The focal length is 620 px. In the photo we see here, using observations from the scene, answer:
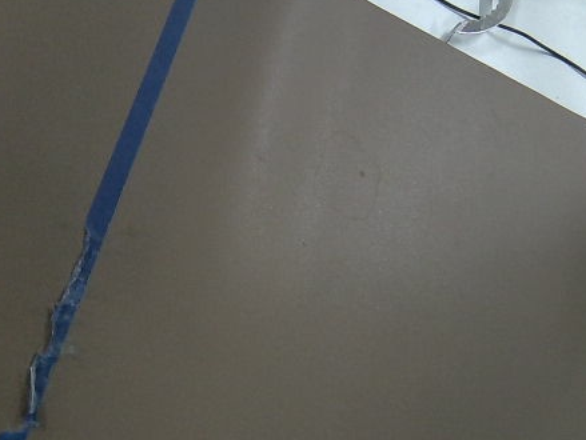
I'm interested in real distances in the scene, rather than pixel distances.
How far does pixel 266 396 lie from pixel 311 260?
7.2 cm

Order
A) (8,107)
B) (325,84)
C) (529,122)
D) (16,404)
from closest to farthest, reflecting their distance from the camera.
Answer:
(16,404) < (8,107) < (325,84) < (529,122)

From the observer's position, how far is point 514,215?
1.254 ft

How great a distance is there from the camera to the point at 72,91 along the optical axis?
0.992ft

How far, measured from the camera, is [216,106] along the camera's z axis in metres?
0.33

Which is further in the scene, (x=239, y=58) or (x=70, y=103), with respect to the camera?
(x=239, y=58)

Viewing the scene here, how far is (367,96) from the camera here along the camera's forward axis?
367mm

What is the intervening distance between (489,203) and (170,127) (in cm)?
19.6

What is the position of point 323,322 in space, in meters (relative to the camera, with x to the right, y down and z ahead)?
(0.016, 0.052, 0.314)

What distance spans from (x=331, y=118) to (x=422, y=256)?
9.4 centimetres

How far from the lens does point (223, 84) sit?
0.33 m

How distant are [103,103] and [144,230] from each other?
6.5 centimetres

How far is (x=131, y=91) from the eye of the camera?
12.33 inches

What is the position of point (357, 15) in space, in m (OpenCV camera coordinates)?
(0.039, -0.125, 0.382)

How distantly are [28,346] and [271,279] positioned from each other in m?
0.11

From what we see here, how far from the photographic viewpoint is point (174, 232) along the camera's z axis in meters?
0.30

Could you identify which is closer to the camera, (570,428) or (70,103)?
(70,103)

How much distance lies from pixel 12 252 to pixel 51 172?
4.0 centimetres

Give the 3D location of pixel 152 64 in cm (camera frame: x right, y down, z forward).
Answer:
(-7.0, -7.8, 32.2)

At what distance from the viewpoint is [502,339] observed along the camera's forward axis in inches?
13.82

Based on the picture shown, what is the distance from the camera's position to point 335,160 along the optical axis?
1.133 feet

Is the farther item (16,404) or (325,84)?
(325,84)

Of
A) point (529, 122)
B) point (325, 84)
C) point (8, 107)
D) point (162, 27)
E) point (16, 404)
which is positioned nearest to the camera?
point (16, 404)
